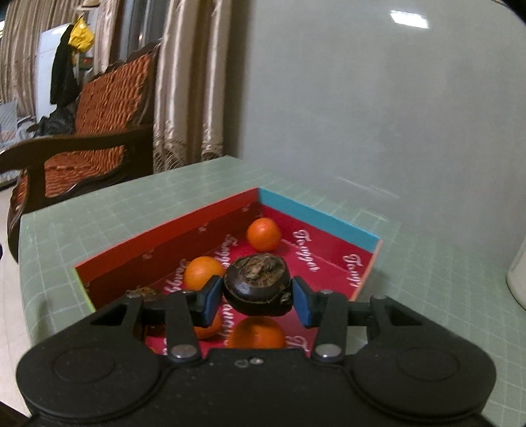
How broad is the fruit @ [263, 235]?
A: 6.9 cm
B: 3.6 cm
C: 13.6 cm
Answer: B: 3.6 cm
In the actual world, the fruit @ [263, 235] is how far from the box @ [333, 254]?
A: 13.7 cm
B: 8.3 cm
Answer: B: 8.3 cm
